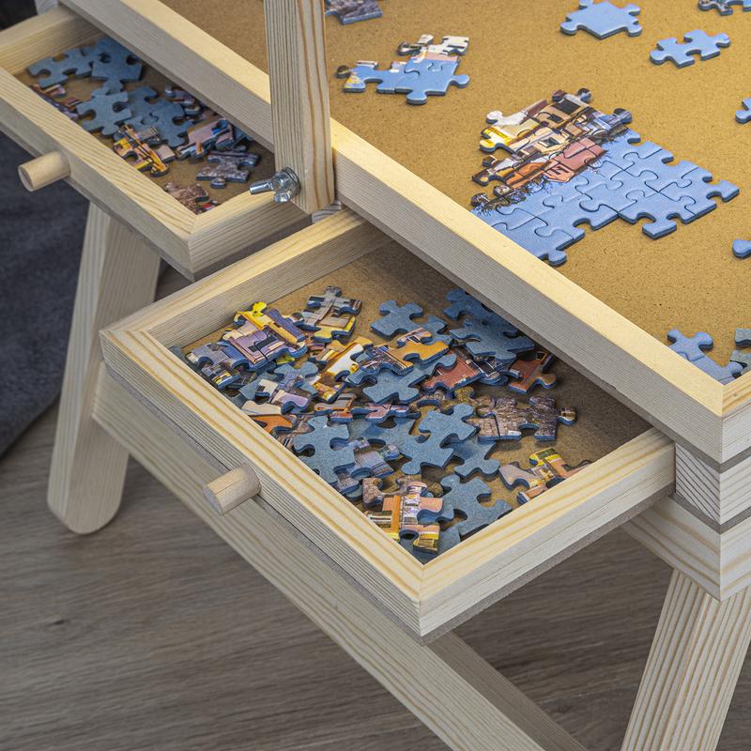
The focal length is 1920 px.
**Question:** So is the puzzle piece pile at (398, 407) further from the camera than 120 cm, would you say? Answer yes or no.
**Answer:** No

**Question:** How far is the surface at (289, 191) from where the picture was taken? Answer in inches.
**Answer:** From the viewpoint of this photo, the surface at (289, 191) is 32.9 in away.

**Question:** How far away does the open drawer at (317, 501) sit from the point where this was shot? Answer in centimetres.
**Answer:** The depth of the open drawer at (317, 501) is 72.6 cm.

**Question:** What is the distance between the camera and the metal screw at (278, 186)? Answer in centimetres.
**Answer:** Looking through the camera, the metal screw at (278, 186) is about 83.5 cm away.

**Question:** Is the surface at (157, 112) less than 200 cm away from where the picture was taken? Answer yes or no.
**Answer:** Yes

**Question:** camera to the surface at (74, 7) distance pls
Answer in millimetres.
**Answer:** In camera coordinates, the surface at (74, 7) has a depth of 957 mm.

